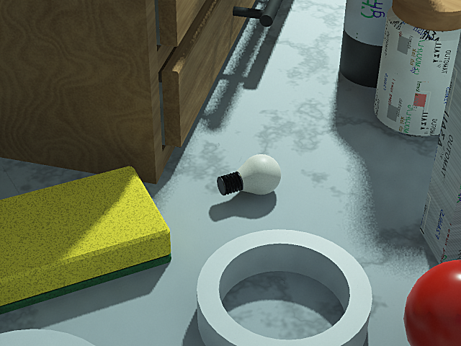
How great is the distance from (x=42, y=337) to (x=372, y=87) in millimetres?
366

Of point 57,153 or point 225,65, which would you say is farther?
point 225,65

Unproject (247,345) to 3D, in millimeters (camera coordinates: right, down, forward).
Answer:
(9, 93, 447)

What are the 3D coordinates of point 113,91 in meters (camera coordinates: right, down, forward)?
(-0.078, -0.054, 0.550)

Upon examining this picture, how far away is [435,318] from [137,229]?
18.8cm

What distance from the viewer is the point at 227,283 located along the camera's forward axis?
19.88 inches

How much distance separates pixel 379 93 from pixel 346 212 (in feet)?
0.384

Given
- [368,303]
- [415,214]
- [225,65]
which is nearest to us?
[368,303]

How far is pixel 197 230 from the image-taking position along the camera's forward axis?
21.78 inches

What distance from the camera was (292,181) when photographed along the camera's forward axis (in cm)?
59.5

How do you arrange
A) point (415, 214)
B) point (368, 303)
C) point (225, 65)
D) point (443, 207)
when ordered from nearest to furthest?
point (368, 303)
point (443, 207)
point (415, 214)
point (225, 65)

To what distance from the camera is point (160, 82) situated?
1.862 ft

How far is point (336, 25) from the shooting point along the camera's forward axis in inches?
30.56

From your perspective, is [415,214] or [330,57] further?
[330,57]

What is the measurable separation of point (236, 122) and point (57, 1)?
188 mm

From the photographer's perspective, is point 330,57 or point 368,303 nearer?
point 368,303

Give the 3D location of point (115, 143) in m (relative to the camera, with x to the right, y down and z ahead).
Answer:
(-0.080, -0.021, 0.577)

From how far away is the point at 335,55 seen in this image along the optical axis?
73.4cm

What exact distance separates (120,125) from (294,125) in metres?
0.151

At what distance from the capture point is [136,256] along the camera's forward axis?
513mm

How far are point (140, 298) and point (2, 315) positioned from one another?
8.2 centimetres

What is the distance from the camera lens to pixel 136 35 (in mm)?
518

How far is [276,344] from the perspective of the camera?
448mm
